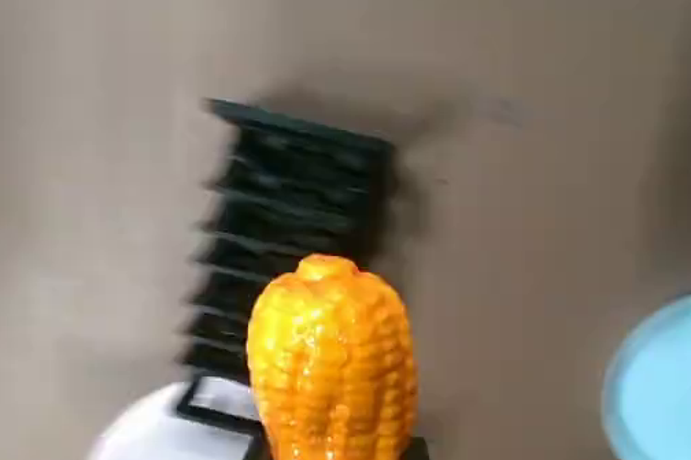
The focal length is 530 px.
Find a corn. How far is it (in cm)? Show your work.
Location: (331, 362)
Opposite edges: (268, 435), (412, 421)
Apparent size = √((412 - 268)² + (435 - 421)²) = 145 px
Actual size ≈ 3.7 cm
Depth = focal length × actual size / apparent size = 530 × 3.7 / 145 = 13.5 cm
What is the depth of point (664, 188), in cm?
40.8
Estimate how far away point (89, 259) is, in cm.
43.6
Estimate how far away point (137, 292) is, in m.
0.441
